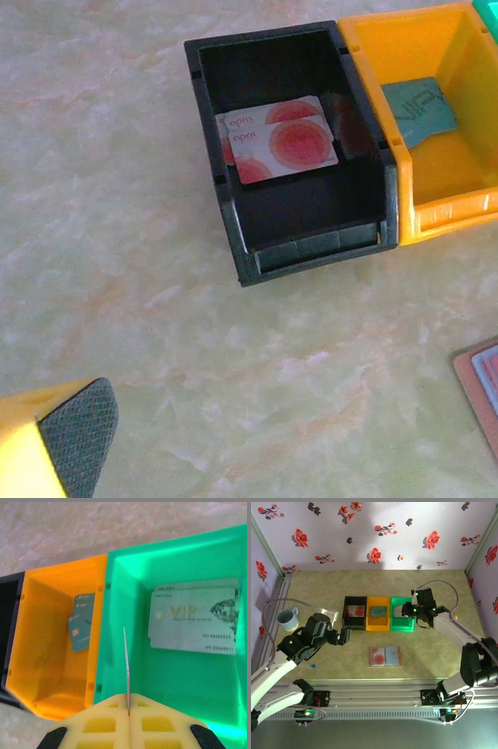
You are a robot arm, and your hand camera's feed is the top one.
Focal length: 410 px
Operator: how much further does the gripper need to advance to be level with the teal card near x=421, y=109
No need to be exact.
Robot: Approximately 0.33 m
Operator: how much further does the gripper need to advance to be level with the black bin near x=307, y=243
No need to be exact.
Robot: Approximately 0.18 m
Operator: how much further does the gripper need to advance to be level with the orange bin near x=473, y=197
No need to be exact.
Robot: Approximately 0.22 m
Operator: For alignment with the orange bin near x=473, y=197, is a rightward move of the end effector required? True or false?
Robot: True
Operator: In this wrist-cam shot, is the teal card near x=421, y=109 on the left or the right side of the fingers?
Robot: Right
